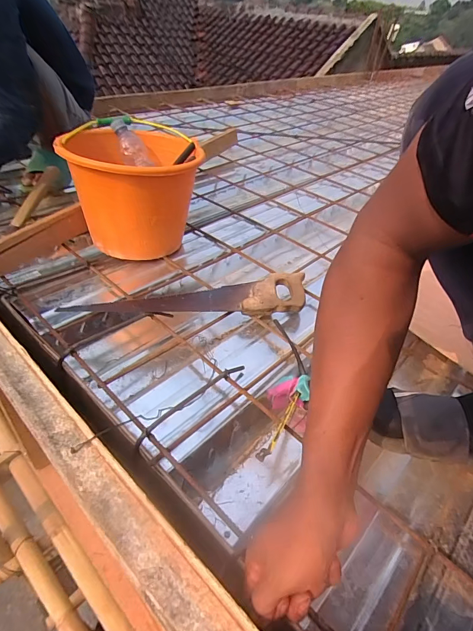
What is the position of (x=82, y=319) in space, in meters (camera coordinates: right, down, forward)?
(-0.277, 0.007, 0.645)

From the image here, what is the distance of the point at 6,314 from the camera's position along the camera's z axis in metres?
0.627

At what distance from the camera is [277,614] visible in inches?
12.30

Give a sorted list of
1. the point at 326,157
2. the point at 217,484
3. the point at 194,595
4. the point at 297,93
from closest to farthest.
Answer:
the point at 194,595
the point at 217,484
the point at 326,157
the point at 297,93

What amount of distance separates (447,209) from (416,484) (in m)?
0.397

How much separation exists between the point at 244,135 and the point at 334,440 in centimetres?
158.8

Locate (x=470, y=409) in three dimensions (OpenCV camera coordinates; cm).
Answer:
(31.6, 12.7, 48.2)

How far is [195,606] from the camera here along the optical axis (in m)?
0.299

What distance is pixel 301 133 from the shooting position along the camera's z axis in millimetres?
1777

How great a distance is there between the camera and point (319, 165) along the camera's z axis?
157.1 centimetres

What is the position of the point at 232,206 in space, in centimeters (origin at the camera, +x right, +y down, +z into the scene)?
(-1.6, -38.4, 126.5)

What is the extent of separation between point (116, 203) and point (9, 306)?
273 millimetres

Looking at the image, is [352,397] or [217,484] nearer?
[352,397]

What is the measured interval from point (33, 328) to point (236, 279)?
0.479 meters

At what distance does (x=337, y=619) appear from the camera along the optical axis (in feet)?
1.212

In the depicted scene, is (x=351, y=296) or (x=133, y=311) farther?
(x=133, y=311)

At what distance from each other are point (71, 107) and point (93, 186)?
24.04 inches

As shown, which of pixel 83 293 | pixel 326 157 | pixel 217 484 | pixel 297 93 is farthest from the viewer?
pixel 297 93

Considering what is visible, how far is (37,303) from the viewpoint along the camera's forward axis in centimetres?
69.2

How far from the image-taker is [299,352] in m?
0.654

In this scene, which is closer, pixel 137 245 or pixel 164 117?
pixel 137 245

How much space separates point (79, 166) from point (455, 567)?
809 mm

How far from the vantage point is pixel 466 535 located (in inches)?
17.41
